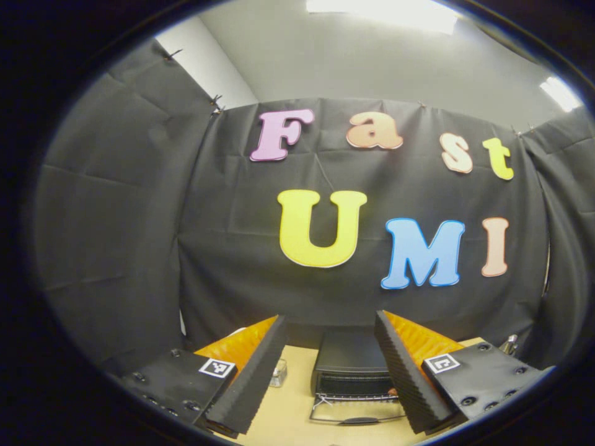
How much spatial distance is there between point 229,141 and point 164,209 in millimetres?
516

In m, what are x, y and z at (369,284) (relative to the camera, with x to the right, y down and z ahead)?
(0.268, 0.266, 0.688)

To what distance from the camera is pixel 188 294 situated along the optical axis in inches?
33.44

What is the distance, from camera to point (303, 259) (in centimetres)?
75.6

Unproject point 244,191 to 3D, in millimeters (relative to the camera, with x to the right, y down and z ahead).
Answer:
(-244, -160, 872)

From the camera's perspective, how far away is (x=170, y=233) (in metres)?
0.777

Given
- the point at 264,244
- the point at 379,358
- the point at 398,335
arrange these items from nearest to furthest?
the point at 398,335 → the point at 379,358 → the point at 264,244

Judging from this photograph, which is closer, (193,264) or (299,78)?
(193,264)

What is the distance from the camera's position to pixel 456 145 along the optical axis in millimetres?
654

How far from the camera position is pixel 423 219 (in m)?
0.670

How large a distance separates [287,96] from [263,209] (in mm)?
2365

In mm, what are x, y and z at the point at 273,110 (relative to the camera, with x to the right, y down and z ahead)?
(-159, -705, 935)

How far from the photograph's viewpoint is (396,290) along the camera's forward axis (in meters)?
0.658

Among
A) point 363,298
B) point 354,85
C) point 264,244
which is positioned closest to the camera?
point 363,298

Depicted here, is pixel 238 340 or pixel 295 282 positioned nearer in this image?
pixel 238 340

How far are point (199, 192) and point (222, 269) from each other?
43.9 centimetres

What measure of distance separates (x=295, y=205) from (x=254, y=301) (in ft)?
1.627

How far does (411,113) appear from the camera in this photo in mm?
736

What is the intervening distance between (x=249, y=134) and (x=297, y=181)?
430 millimetres

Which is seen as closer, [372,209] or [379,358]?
[379,358]

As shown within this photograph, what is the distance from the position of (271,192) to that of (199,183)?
1.331ft

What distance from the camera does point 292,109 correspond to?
0.907 m

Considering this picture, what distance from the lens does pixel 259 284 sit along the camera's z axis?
2.566 feet
